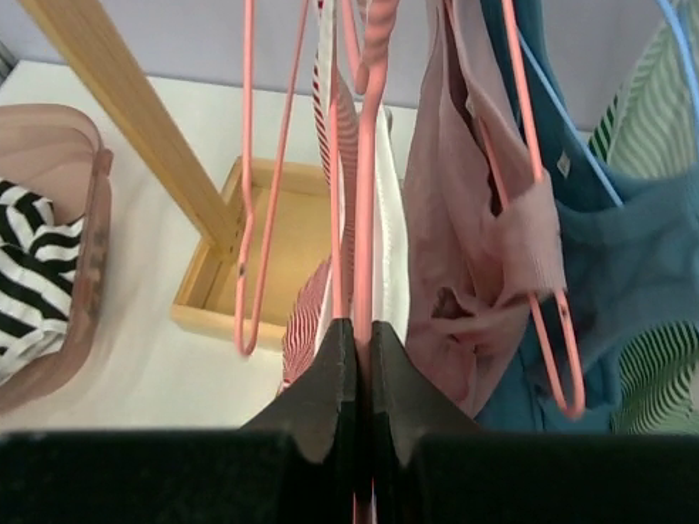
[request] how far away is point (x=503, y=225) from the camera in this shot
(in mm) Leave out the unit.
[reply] 265
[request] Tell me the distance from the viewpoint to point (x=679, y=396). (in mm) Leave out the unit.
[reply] 326
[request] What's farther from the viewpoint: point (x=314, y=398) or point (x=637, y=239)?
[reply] point (x=637, y=239)
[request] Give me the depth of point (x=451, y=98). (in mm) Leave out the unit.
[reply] 408
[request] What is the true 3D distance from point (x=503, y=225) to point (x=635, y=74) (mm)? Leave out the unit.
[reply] 213
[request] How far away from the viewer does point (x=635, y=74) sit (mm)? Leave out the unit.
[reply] 387
